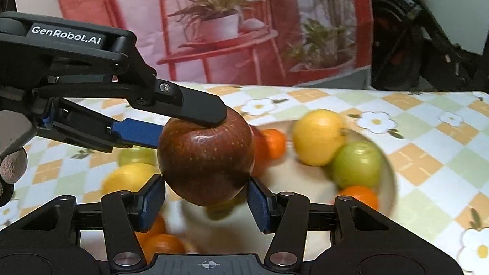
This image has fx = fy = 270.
Is it true that the dark apple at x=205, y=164 is closer to the camera than the lemon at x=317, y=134?

yes

If the photo were rotated 90 degrees clockwise, would the dark apple appear below or above the lemon?

above

Horizontally speaking, is the dark apple between the lemon and the left edge of the image?

yes

First claim: the dark apple is closer to the camera than the lemon. Second claim: the lemon is closer to the camera than the dark apple. Which should be rejected, the second claim or the first claim?

the second claim

